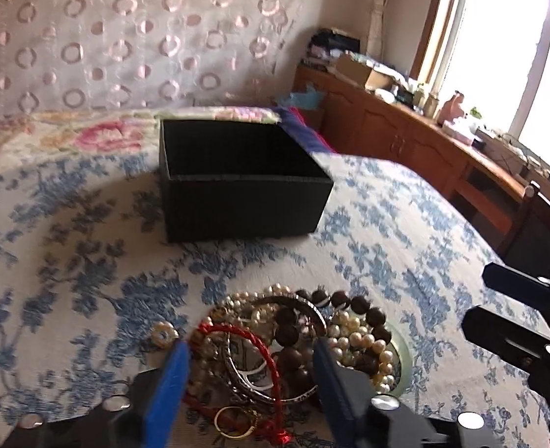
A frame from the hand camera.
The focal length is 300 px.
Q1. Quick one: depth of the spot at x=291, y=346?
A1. 15.7 centimeters.

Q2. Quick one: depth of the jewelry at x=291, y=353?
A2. 15.1 centimeters.

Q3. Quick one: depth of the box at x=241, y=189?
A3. 20.9 centimeters.

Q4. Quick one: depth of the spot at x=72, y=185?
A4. 25.1 centimeters.

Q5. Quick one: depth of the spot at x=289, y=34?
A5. 192.0 centimeters.

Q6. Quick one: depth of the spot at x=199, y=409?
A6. 12.9 centimeters.

